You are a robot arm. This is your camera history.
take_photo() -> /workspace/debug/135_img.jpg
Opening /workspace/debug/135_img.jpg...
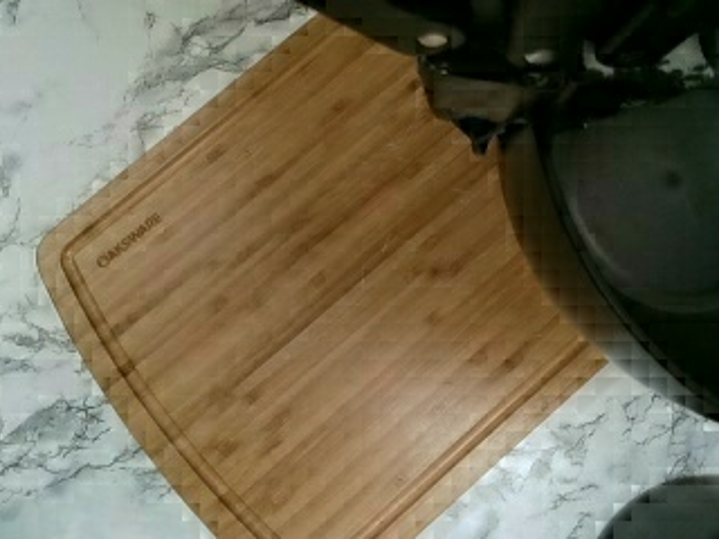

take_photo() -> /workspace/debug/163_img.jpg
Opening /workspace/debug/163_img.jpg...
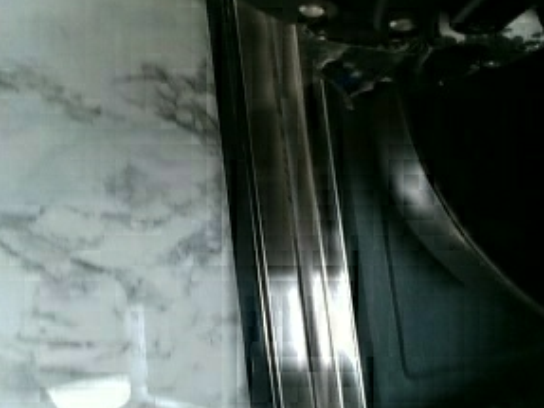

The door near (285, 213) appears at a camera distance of 21.0 cm.
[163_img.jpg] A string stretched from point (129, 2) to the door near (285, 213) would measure 10.6 cm.
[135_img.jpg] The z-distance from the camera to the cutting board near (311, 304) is 43.5 cm.
